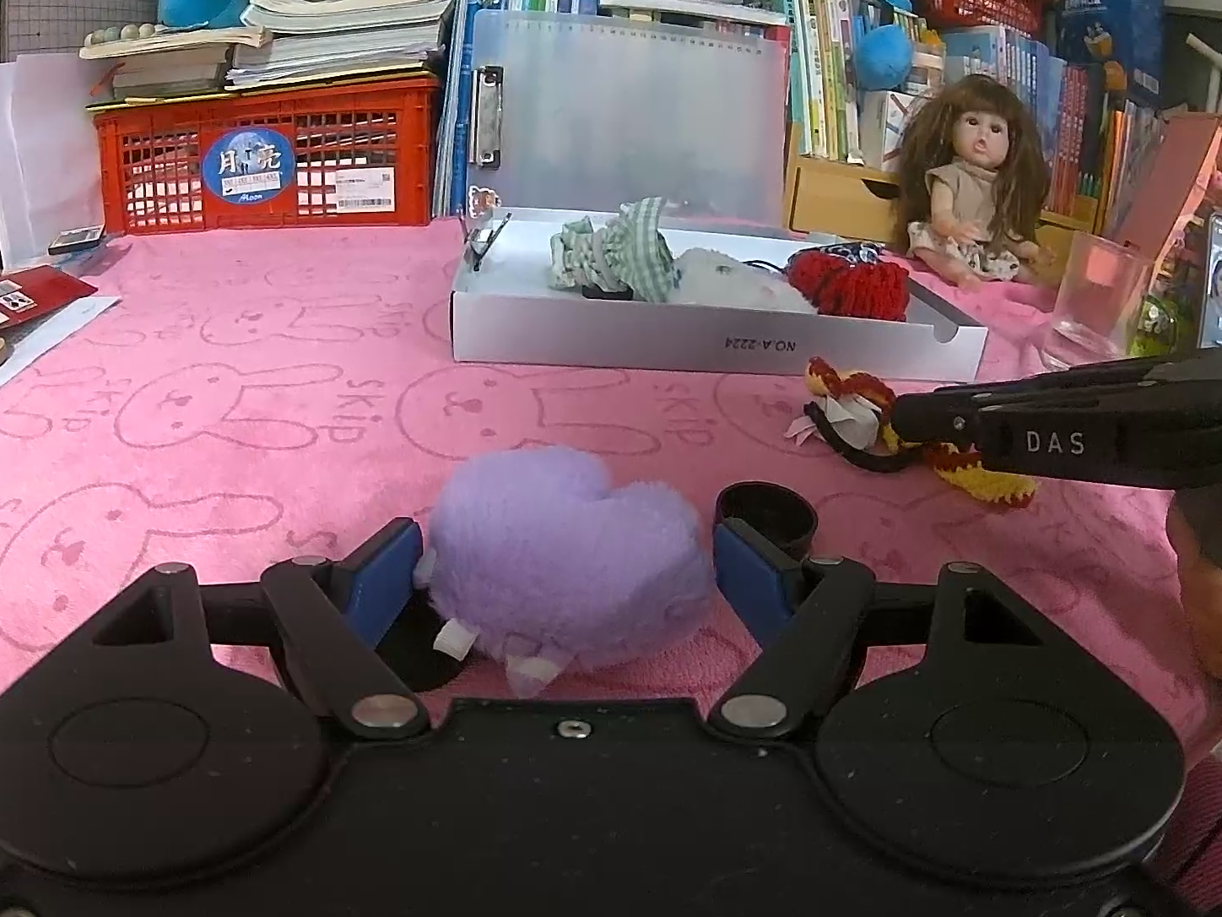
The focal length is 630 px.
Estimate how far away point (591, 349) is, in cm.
29.8
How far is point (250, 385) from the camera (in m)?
0.262
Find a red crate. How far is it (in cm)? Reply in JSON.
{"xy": [160, 150], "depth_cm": 52.1}
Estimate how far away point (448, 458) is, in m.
0.225
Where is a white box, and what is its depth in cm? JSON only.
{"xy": [507, 314], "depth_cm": 28.9}
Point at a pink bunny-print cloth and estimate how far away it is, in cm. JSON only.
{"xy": [268, 398], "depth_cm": 25.4}
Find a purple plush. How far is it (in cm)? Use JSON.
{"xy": [559, 569], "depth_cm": 12.6}
